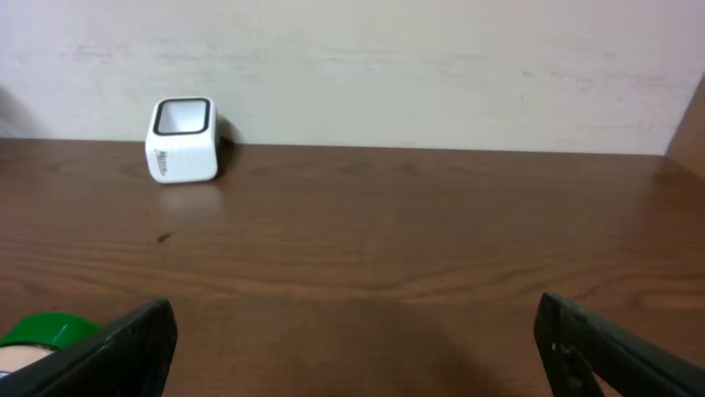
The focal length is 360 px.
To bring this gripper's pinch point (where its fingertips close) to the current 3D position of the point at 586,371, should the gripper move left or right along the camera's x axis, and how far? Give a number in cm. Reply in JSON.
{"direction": "right", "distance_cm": 5.4}

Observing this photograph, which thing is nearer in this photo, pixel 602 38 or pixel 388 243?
pixel 388 243

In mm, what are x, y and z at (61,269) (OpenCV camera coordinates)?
(-279, 70, 342)

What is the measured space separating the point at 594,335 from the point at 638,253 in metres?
0.403

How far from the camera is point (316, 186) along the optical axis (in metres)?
0.489

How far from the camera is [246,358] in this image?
0.871 feet

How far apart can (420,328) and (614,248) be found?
9.97 inches

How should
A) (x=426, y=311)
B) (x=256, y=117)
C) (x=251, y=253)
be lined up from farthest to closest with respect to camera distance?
(x=256, y=117), (x=251, y=253), (x=426, y=311)

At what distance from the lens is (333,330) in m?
0.289

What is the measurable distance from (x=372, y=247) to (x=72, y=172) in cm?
45.6

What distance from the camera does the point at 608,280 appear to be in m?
0.340

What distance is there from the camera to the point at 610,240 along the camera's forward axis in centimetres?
39.6

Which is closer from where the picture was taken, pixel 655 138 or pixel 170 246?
pixel 170 246

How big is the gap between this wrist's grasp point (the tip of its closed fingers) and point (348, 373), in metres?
0.186

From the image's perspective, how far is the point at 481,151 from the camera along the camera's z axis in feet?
1.980

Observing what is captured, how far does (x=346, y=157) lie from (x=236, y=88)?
8.13 inches

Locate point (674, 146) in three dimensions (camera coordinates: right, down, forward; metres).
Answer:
(0.541, -0.084, 0.588)

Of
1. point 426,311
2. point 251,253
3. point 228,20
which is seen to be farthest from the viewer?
point 228,20

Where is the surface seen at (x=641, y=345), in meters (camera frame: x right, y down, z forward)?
(0.053, 0.027, 0.064)

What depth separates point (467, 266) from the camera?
356 mm

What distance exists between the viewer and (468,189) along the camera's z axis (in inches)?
19.39

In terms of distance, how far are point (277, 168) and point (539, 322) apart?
47.6cm

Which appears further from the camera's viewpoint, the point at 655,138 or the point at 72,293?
the point at 655,138

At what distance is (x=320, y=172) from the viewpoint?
1.732 feet

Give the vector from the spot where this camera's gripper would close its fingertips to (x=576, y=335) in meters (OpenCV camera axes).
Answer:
(0.050, -0.005, -0.018)

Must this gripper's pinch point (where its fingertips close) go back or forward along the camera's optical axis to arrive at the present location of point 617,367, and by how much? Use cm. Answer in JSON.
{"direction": "back", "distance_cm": 2.9}

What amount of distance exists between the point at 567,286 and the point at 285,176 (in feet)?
1.194
